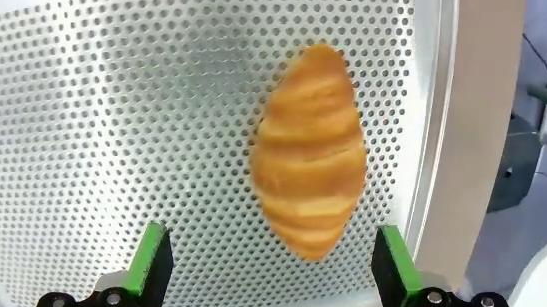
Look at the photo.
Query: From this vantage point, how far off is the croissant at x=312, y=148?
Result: roughly 19.5 cm
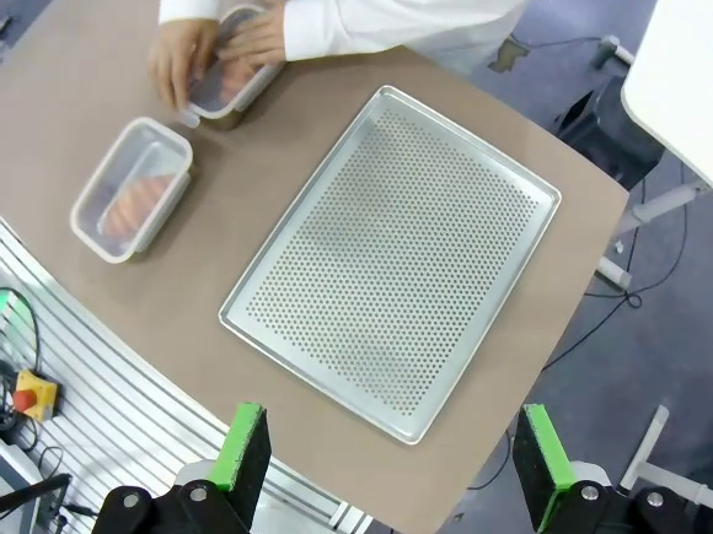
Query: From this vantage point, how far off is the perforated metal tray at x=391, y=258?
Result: roughly 58.5 cm
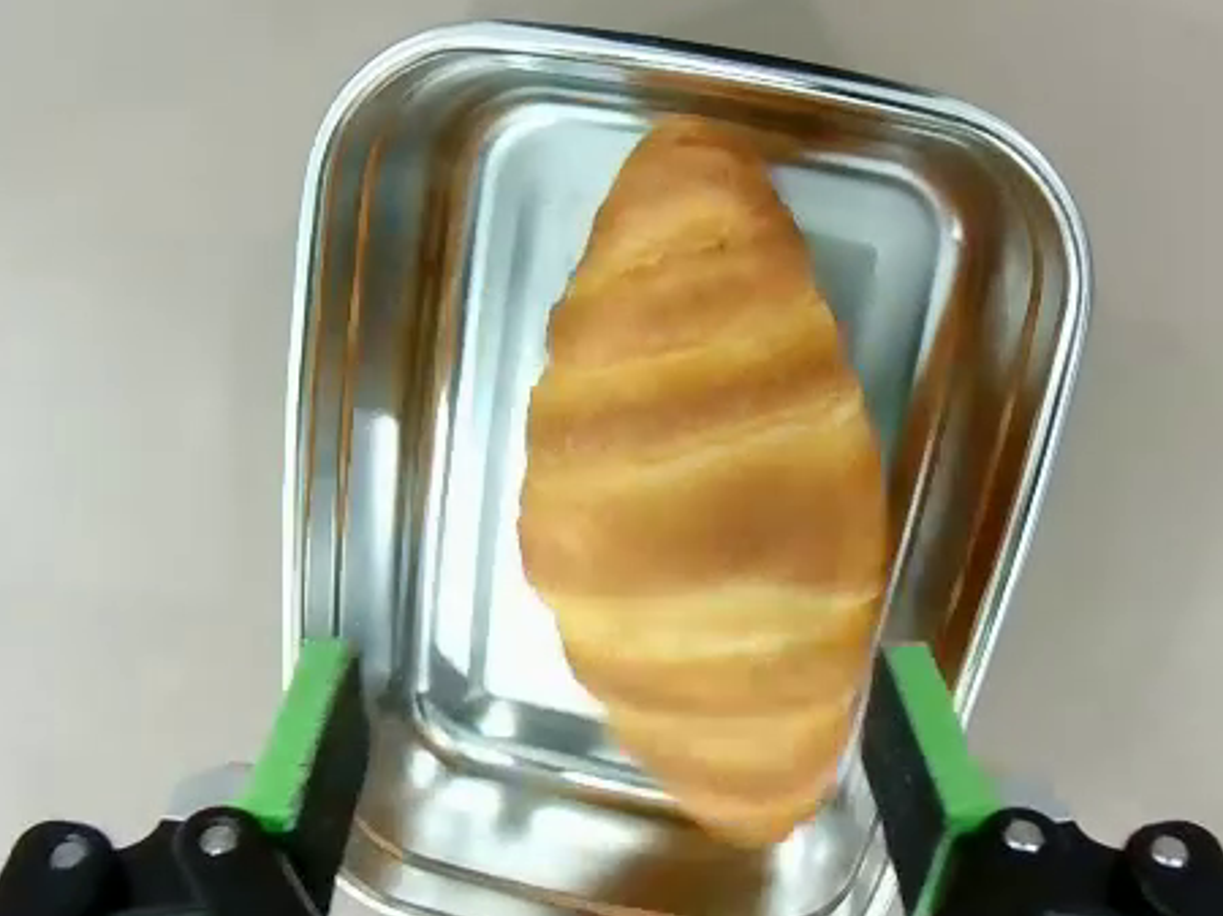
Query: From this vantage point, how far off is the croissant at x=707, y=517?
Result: roughly 16.9 cm
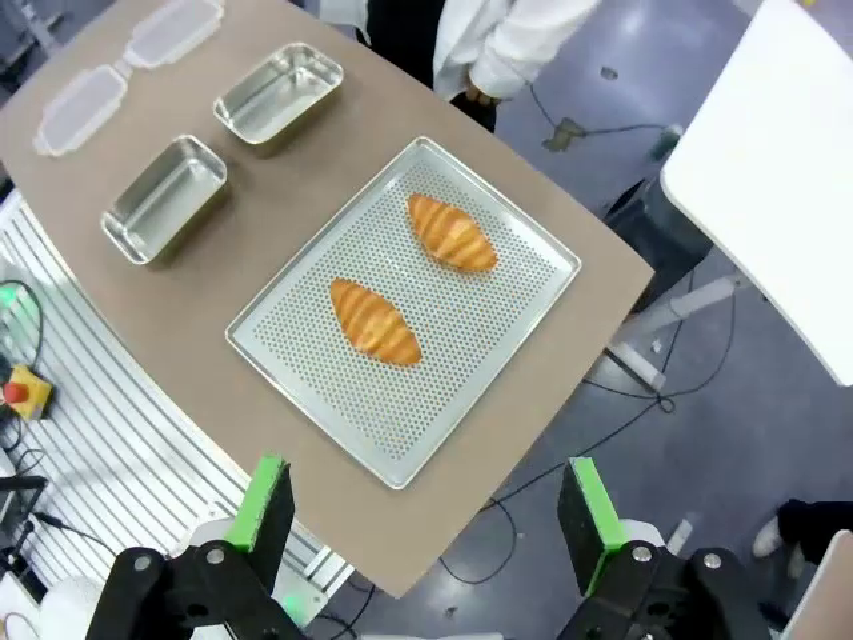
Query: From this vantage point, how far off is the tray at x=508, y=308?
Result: roughly 65.1 cm
